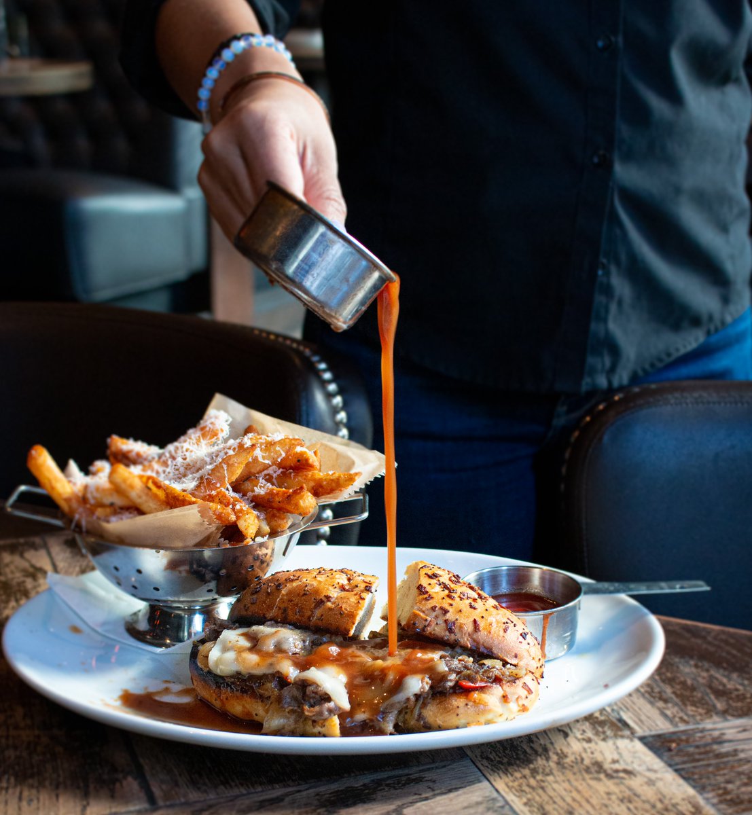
From the lens, the small metal sauce cup near (312, 257) is about 65.4 centimeters away.
The camera is separated from the metal fry basket by 73.6 centimeters.
As the crow flies, the parchment paper liner near (200, 516) to the small metal sauce cup near (312, 257) is 14.5 centimeters.
The camera sees the parchment paper liner at a depth of 71.9 centimeters.
The direct distance between the sandwich near (352, 664) and point (472, 691) works out to 5.5 centimeters.
In this photo, of point (229, 157) and the sandwich near (352, 664), the one closer to the camera is the sandwich near (352, 664).
Point (472, 691) has a depth from the camera of 65.5 centimeters.
